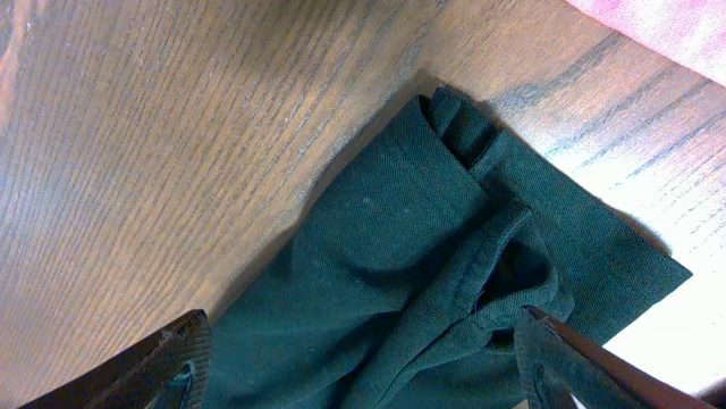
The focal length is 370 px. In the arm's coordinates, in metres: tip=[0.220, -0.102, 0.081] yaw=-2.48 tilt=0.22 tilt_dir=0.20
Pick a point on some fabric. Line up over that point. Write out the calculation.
Fabric: at (452, 234)
Where the gripper would land: (392, 232)
Gap right in the image ≈ 0.025 m
Gap up in the image ≈ 0.000 m
Image right, in the arm's axes = (cos(yaw), sin(yaw)) = (cos(-2.48), sin(-2.48)) = (-0.789, -0.614)
Image up, in the arm's axes = (-sin(yaw), cos(yaw)) = (0.614, -0.789)
Move = gap right · image right + gap up · image up = 0.025 · (-0.789, -0.614) + 0.000 · (0.614, -0.789) = (-0.020, -0.015) m
Target = tip + move = (0.220, -0.102) + (-0.020, -0.015) = (0.200, -0.117) m
Length of the move = √((-0.020)² + (-0.015)²) = 0.025 m
Lined up to begin with (within 0.02 m)? 0.025 ≥ 0.02, so no
